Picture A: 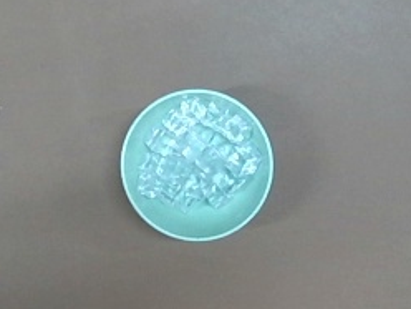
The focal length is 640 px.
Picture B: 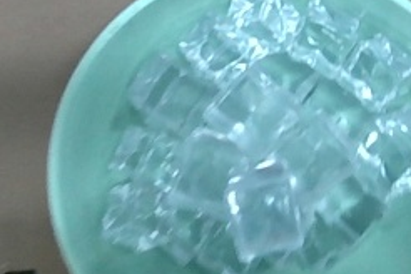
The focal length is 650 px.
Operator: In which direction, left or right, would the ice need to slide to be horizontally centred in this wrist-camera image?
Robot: left
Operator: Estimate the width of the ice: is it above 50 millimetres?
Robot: Nope
